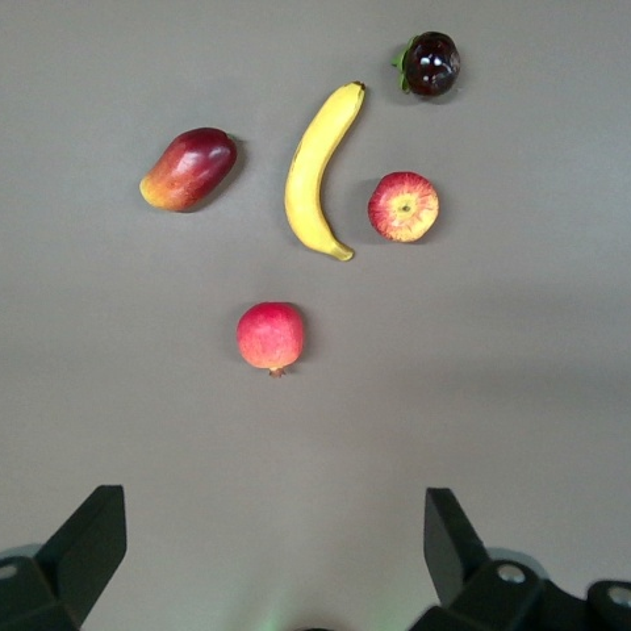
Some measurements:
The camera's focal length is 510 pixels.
Is the small round red fruit located at (x=271, y=331) narrow enough to fit between fingers that open to 5 cm?
no
Quick one: the dark purple fruit located at (x=429, y=62) wider than 10 cm?
no
In terms of width, is the apple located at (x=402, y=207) smaller than 5 cm?
no
To reach the dark purple fruit located at (x=429, y=62), which way would the small round red fruit located at (x=271, y=331) need to slide across the image, right or left?
right
Relative to the banana, is the dark purple fruit located at (x=429, y=62) on the left or the right in the image?
right
Measured against the apple, does the small round red fruit located at (x=271, y=331) sit left or right in the frame?
left
